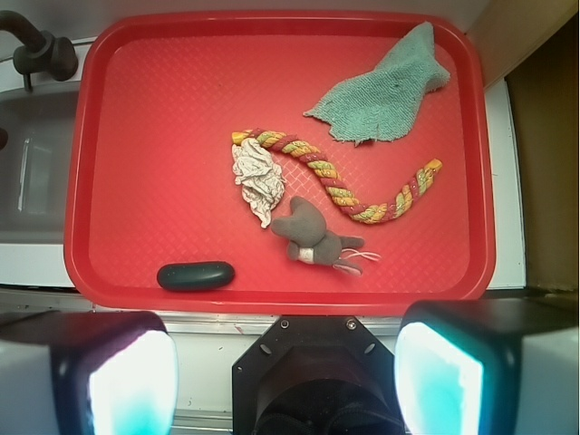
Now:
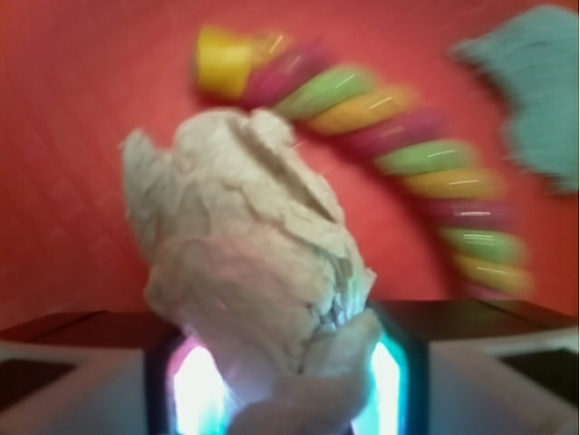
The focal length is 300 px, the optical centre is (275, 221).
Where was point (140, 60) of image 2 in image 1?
[219, 141]
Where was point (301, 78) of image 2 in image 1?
[255, 137]
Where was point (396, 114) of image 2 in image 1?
[280, 138]
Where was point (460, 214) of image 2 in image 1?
[306, 159]
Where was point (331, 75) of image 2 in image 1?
[262, 134]
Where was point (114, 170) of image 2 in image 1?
[217, 169]
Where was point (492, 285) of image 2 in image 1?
[324, 177]
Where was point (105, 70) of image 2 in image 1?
[211, 145]
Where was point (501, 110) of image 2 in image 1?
[326, 126]
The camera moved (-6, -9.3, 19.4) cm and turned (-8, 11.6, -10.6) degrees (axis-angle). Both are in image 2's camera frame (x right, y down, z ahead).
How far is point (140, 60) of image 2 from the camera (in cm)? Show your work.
Same point in image 1: (219, 141)
Lens distortion: too large to triangulate
Estimated depth ~ 7.0 cm
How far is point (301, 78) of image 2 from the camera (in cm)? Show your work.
Same point in image 1: (255, 137)
Lens distortion: small
Without the rotation = (255, 137) rotated by (8, -11.6, 10.6) degrees = (211, 78)
Parallax in x = 211 - 301 = -90 px
Pixels from centre = 211 - 275 = -64 px
Depth = (focal length * move right - pixels from centre * move ahead) / parallax = (300 * (-6) - (-64) * 19.4) / (-90) = (-1800 - (-1241.6)) / (-90) = -558.4 / (-90) = 6.2 cm
